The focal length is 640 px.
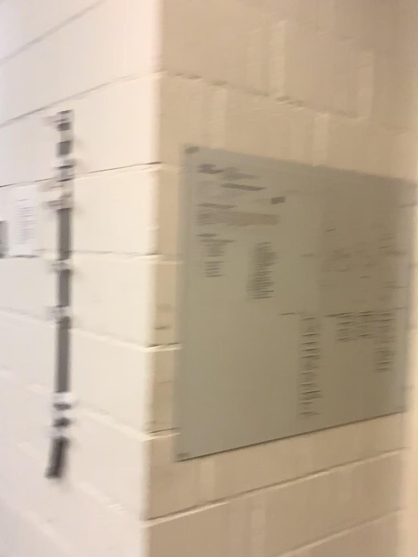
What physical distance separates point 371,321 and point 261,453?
376mm

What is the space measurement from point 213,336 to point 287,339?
16 centimetres

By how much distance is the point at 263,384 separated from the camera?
45.5 inches

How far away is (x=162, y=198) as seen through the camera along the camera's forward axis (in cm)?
112

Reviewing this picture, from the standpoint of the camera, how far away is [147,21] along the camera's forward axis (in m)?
1.14

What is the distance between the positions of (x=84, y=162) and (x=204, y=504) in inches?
25.9

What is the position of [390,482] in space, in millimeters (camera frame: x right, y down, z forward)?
(408, 461, 1412)

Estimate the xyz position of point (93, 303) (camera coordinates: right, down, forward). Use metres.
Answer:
(-0.22, 0.05, 1.23)

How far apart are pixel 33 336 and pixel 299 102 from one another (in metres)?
0.84

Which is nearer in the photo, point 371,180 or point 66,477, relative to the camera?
point 371,180

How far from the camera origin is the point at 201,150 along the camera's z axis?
1.07 metres

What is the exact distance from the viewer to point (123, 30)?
118 cm

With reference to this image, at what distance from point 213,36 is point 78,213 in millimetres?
404

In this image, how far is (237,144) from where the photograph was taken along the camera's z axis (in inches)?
43.0

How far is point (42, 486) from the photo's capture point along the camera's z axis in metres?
1.56

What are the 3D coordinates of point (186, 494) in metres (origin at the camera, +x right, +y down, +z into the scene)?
(-0.04, 0.37, 1.08)

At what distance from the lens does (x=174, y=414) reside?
106 centimetres

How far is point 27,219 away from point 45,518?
0.73 m

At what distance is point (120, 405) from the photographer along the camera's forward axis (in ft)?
3.92

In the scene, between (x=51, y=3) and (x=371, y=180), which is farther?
(x=51, y=3)

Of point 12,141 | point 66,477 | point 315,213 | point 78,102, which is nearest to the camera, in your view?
point 315,213

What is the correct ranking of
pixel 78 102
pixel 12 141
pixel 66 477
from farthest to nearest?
pixel 12 141 → pixel 66 477 → pixel 78 102

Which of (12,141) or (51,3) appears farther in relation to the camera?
(12,141)
